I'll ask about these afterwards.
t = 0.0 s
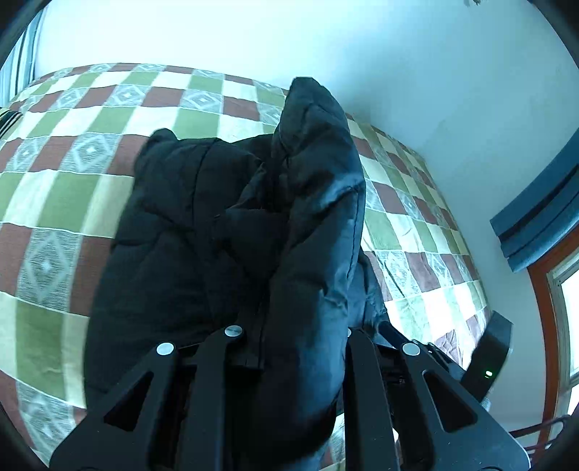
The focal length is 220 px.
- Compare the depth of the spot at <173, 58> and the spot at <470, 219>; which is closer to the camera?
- the spot at <173, 58>
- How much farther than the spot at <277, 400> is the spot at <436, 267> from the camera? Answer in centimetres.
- 43.4 cm
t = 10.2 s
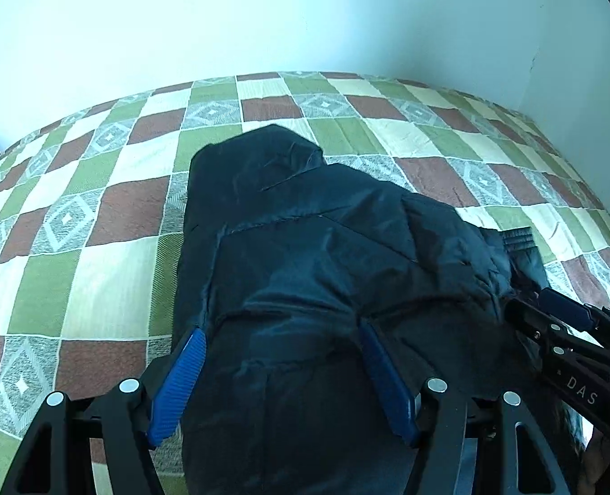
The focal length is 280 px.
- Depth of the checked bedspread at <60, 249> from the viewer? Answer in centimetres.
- 22.8 cm
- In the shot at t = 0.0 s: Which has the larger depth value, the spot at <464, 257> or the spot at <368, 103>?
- the spot at <368, 103>
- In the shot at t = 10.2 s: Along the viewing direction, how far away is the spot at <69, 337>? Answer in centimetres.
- 17.1 cm
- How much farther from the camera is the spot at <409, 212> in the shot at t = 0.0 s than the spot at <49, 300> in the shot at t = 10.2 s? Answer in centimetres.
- 38.2 cm
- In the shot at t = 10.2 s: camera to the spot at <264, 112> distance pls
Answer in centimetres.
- 41.7 cm
